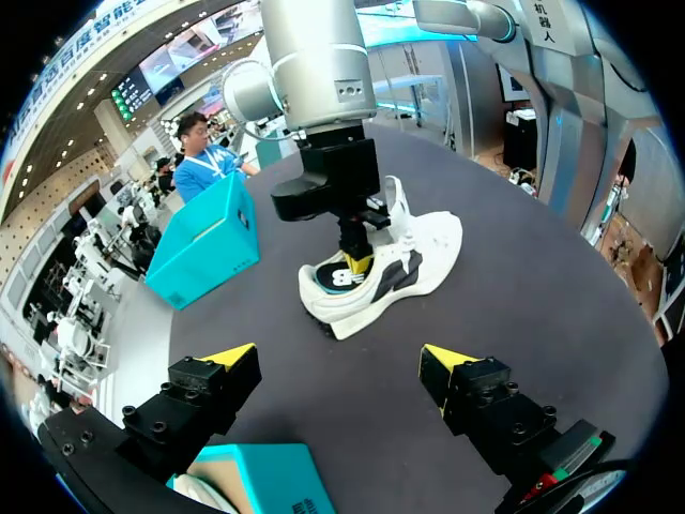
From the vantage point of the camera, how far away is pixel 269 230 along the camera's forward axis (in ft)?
1.961

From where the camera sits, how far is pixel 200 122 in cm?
94.8

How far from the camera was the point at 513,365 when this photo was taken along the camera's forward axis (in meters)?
0.217

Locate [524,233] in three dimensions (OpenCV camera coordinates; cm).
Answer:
(36.0, -5.6, 33.1)

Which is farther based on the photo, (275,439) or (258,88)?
(275,439)

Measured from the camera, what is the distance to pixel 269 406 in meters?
0.291

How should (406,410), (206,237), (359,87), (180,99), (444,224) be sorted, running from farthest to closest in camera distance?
(180,99) → (206,237) → (444,224) → (406,410) → (359,87)

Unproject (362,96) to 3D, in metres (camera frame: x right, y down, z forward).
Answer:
(0.020, -0.150, 0.165)

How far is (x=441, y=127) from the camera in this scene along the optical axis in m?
2.382

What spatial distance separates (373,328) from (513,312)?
0.223m

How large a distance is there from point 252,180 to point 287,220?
86.7 cm

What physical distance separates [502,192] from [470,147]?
175.3 centimetres

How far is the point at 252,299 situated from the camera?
45.2 centimetres

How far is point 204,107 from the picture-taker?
4.094 meters

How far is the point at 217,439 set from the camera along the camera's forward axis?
262 mm

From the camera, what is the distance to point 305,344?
13.73 inches

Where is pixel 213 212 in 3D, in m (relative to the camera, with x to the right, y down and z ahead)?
(-0.474, -0.186, 0.738)

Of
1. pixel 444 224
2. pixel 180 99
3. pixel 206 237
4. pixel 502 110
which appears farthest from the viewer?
pixel 180 99

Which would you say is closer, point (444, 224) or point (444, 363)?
point (444, 363)

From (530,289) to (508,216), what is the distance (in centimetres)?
17.7

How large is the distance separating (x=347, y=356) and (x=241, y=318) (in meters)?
0.243

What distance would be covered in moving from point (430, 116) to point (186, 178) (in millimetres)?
2947

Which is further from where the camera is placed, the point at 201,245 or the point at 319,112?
the point at 201,245
